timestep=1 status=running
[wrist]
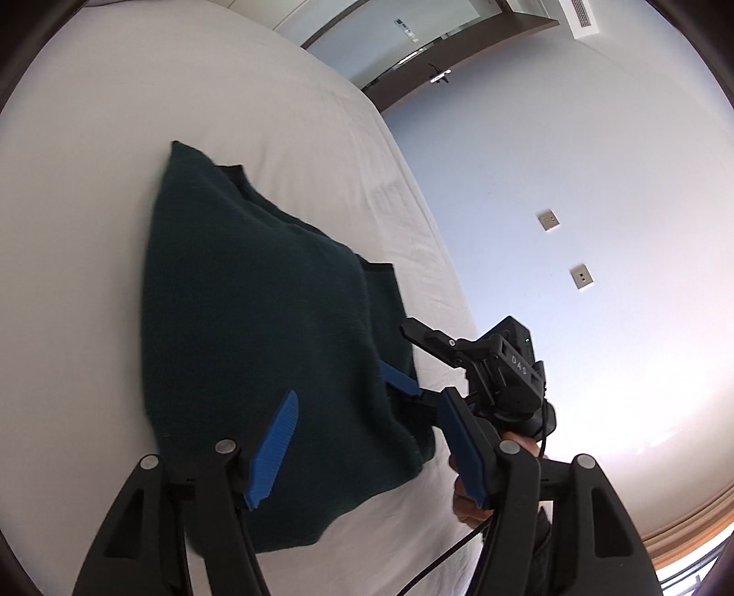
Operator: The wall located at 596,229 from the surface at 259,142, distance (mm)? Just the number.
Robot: 1285
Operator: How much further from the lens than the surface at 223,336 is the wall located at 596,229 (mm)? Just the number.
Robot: 735
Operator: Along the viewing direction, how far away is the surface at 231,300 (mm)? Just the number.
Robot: 155
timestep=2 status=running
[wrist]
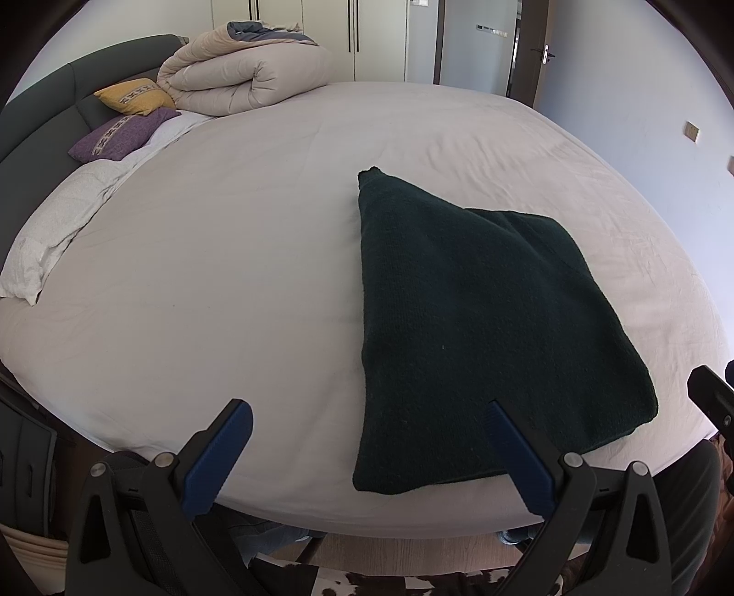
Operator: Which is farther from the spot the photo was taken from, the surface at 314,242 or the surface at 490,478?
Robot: surface at 314,242
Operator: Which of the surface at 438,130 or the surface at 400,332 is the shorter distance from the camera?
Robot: surface at 400,332
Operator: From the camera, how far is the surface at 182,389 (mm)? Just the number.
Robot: 184
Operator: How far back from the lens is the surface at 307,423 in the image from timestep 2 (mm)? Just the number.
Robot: 173
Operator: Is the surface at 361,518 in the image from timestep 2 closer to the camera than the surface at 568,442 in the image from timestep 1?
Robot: Yes.
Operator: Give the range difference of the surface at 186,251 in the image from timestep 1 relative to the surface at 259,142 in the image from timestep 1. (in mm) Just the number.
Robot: -130
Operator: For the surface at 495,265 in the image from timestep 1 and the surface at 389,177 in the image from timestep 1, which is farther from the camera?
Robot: surface at 495,265 in the image from timestep 1
